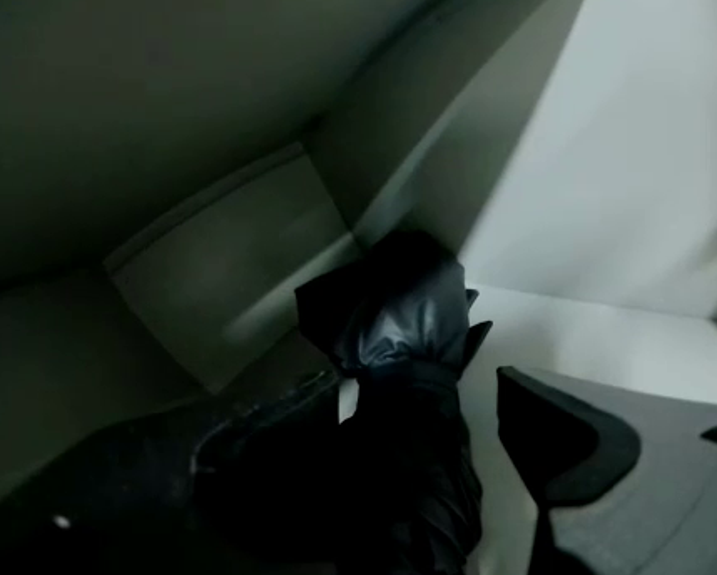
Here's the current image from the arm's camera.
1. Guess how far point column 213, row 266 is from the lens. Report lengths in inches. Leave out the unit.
12.1
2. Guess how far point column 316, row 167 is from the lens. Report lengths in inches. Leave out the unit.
12.9
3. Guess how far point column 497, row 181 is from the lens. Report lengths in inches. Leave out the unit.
5.3
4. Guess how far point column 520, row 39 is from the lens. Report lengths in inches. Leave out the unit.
2.7
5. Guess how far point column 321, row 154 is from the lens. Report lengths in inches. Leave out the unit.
11.6
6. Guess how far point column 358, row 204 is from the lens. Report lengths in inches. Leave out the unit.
11.8
